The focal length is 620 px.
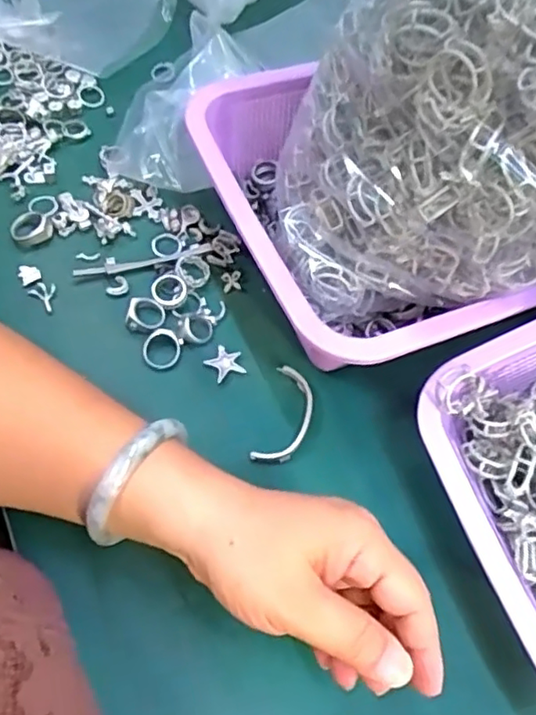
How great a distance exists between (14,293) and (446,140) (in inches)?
10.99

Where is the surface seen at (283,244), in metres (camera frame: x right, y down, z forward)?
(0.010, -0.072, 0.395)

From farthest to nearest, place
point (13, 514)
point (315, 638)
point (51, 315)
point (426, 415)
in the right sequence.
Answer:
point (51, 315) > point (426, 415) > point (13, 514) > point (315, 638)

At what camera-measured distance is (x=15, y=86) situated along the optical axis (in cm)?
47.7

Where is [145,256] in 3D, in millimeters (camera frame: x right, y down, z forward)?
(-85, -71, 429)

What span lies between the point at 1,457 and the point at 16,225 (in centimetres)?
19.0

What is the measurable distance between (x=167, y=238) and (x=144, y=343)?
0.288ft

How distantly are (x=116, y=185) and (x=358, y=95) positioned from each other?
0.196 meters

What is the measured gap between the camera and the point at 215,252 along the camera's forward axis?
0.431 m

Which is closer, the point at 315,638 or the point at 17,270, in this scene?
the point at 315,638

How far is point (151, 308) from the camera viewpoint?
0.405 metres

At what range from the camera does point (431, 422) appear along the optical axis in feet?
1.152

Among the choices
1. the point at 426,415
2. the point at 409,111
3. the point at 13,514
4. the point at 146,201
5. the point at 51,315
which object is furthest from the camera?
the point at 146,201

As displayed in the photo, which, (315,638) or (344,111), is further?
(344,111)

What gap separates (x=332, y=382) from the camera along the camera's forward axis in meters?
0.404

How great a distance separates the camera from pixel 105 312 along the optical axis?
402 mm

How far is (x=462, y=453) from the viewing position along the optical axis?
35.2 cm

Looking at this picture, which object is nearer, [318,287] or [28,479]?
[28,479]

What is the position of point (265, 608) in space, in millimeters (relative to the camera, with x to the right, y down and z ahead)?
(-1, 101, 258)

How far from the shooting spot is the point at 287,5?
0.597 metres

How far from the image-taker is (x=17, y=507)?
31.6cm

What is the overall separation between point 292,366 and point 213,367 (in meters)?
0.051

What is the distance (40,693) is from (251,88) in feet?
1.190
